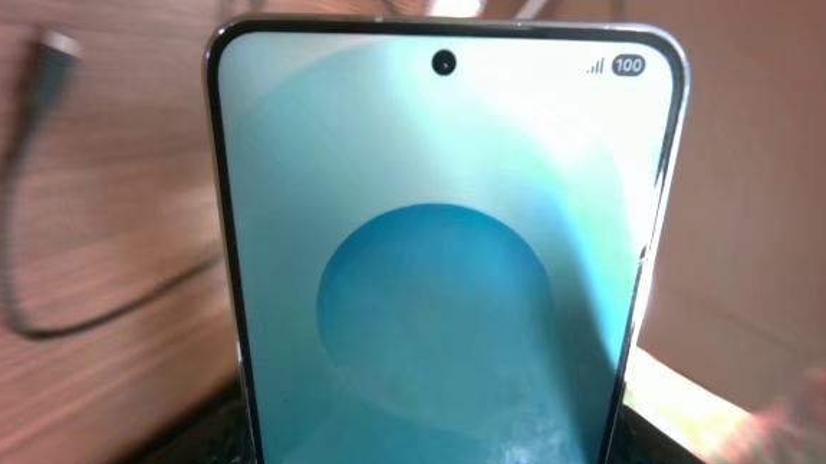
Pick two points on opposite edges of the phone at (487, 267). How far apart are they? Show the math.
Physical span ~ 7.1 cm
Edges: (229, 267), (648, 267)
Span in the image = 648 - 229 = 419 px
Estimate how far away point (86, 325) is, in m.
0.276
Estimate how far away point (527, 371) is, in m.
0.086
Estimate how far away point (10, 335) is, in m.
0.237
